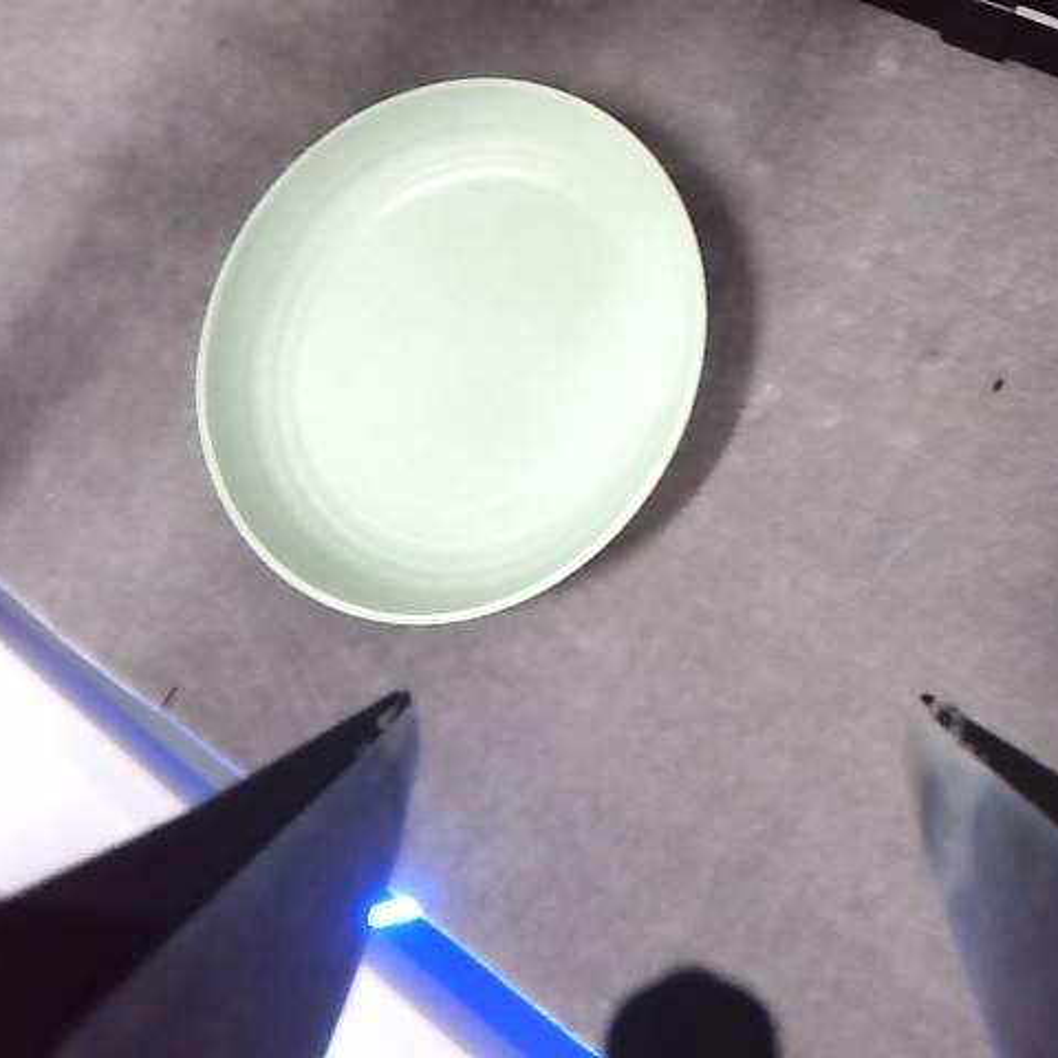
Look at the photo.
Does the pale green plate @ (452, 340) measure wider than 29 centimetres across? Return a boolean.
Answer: false
